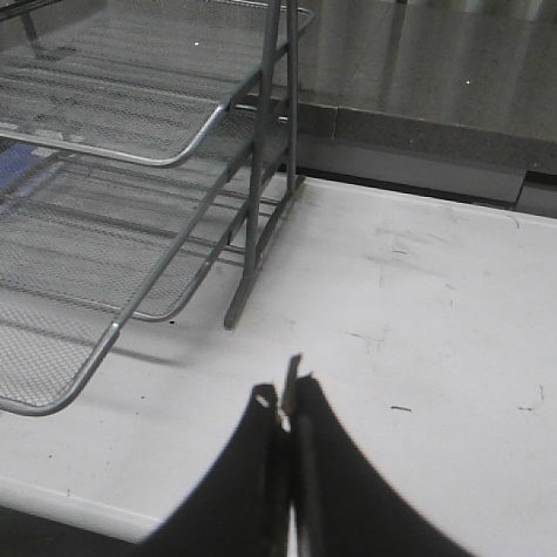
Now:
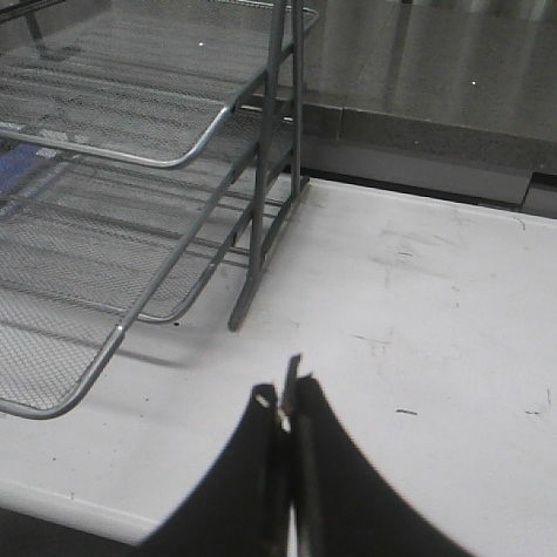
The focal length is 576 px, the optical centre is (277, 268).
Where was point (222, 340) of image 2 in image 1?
[217, 338]
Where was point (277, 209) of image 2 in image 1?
[272, 208]
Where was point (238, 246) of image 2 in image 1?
[233, 245]
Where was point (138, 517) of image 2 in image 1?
[136, 514]
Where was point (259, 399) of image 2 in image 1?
on the gripper
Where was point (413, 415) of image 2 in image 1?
[407, 412]
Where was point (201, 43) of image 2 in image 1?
[196, 43]
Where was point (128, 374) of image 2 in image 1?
[123, 372]
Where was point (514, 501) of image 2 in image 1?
[507, 496]
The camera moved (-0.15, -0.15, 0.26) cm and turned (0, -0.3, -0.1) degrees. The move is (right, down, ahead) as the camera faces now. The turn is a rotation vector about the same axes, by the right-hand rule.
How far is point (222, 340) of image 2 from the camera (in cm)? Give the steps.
Match in image 1: (217, 338)
Lens distortion: small
Without the rotation = (217, 338) rotated by (0, 0.3, 0.1) degrees = (220, 338)
Parallax in x = 220 - 222 = -2 px, too small to triangulate
Depth ≈ 47.8 cm
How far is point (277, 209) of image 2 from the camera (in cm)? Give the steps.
Match in image 1: (272, 208)
Lens distortion: small
Without the rotation = (272, 208) rotated by (0, 0.3, 0.1) degrees = (275, 208)
Parallax in x = 275 - 277 = -2 px, too small to triangulate
Depth ≈ 62.6 cm
